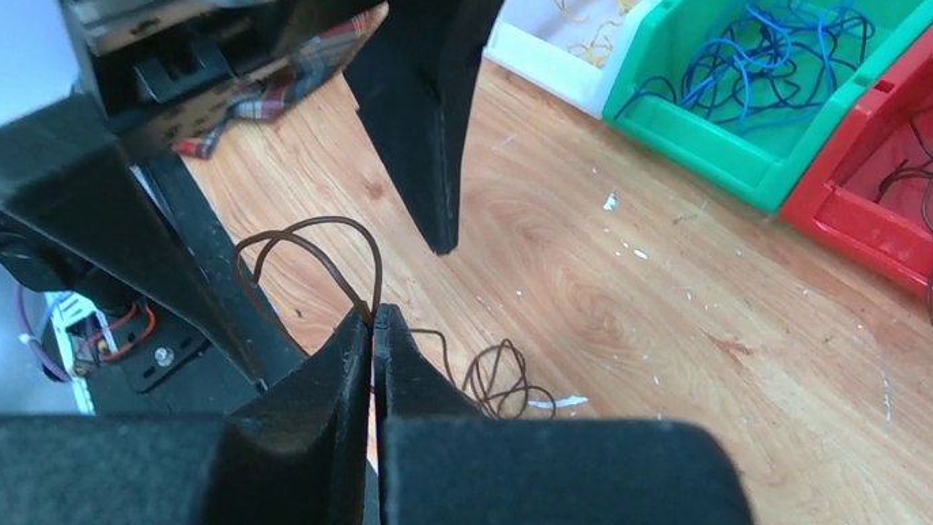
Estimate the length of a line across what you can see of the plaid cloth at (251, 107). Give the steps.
True size ≈ 21.3 cm
Edges: (184, 154), (373, 24)
Apparent size = √((373 - 184)² + (154 - 24)²) = 229 px
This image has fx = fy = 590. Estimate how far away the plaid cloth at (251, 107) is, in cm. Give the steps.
Distance from the camera = focal length · true size / apparent size = 590 · 21.3 / 229 = 54.9 cm
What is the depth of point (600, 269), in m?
0.368
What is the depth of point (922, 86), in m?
0.315
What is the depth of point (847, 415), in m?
0.291
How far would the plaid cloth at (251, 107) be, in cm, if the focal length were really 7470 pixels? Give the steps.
Distance from the camera = focal length · true size / apparent size = 7470 · 21.3 / 229 = 694.8 cm
